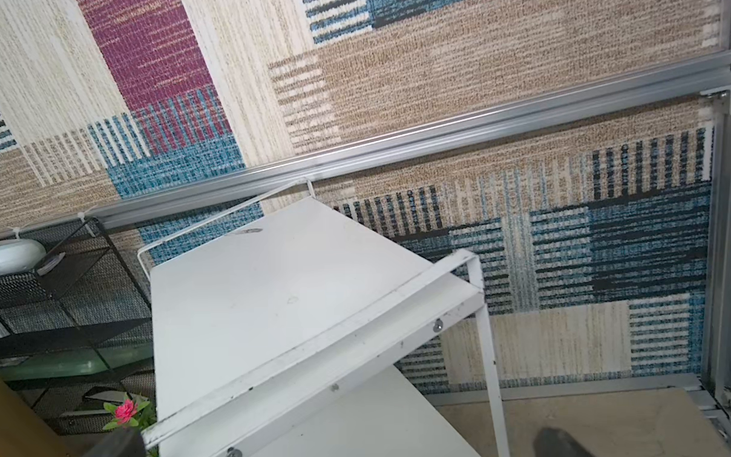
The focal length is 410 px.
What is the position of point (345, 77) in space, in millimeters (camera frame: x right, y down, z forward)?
(-26, -173, 496)

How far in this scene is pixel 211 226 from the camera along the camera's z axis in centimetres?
61.3

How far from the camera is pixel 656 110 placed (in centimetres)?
48.0

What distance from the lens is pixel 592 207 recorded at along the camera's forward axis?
0.54 meters

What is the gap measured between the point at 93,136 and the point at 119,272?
0.21 m

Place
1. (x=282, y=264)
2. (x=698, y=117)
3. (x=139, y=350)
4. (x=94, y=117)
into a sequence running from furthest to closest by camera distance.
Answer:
(x=139, y=350), (x=94, y=117), (x=698, y=117), (x=282, y=264)

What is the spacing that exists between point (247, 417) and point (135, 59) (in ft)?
1.57

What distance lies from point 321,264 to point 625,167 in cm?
39.7

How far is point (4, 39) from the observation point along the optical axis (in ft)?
1.67

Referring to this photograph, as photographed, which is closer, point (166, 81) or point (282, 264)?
point (282, 264)

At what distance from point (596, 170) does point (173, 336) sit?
1.636 feet

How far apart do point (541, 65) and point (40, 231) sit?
735 millimetres

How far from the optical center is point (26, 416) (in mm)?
580

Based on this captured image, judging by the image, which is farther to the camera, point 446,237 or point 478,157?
point 446,237

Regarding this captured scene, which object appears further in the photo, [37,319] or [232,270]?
[37,319]

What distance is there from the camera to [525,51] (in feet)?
1.53

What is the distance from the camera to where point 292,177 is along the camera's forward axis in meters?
0.54

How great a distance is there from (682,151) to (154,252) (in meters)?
0.73

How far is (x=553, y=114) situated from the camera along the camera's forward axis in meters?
0.47

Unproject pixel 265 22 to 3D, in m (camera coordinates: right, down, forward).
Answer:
(-0.120, -0.229, 0.475)

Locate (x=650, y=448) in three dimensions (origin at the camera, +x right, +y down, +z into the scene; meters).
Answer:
(0.337, 0.244, 0.511)

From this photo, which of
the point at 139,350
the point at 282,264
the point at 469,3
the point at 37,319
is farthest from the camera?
the point at 37,319

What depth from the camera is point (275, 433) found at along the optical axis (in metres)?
0.21
